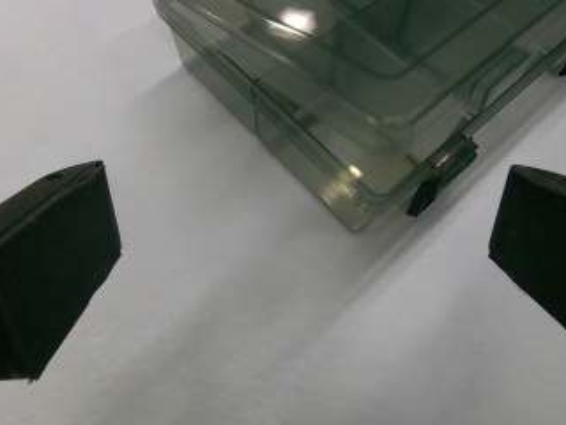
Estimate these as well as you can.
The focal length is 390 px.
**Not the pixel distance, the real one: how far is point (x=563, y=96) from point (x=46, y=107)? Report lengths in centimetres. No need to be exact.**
I get 26 cm.

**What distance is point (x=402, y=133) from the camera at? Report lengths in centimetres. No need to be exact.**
The camera is 18 cm from point (x=402, y=133).

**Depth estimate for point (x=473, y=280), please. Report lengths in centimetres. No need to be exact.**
Close to 16 cm.

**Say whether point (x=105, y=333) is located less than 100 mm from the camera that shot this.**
no

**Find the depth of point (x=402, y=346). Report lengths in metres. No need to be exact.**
Close to 0.14 m.

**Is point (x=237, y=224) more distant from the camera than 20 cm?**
no

